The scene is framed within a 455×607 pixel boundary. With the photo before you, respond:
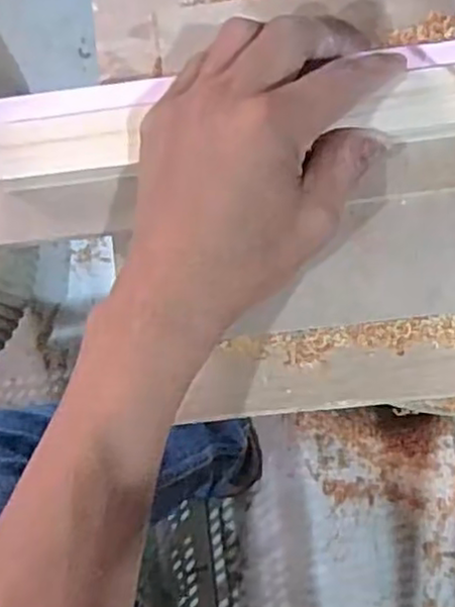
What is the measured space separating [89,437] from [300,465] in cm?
54.5

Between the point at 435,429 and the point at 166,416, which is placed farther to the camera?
the point at 435,429

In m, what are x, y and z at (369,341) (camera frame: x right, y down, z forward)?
(0.067, 0.018, 0.314)

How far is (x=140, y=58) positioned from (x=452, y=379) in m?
0.216

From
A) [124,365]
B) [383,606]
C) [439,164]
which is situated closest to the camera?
[124,365]

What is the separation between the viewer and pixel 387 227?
315 mm

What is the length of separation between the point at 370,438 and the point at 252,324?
1.597 ft

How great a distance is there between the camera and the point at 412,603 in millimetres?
728

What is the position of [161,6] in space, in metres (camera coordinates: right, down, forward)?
(-0.030, -0.143, 0.355)

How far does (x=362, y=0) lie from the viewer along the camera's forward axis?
33.6 centimetres

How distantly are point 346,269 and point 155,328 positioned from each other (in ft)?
0.326

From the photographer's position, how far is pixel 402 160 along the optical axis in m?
0.313

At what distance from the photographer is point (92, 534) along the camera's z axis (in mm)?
260

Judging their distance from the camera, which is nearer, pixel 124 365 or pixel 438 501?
pixel 124 365

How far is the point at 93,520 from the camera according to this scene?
0.260m

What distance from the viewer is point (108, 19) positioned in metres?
0.360

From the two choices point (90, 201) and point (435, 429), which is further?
point (435, 429)

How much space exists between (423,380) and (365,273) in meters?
0.057

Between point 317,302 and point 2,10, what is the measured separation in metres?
0.771

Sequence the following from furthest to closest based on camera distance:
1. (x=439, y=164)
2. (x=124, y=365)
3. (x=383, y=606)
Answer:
1. (x=383, y=606)
2. (x=439, y=164)
3. (x=124, y=365)

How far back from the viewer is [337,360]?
31.7cm

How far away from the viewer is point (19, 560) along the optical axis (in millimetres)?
263

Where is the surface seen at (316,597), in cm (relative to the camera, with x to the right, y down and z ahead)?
(10.1, 33.6, 74.8)
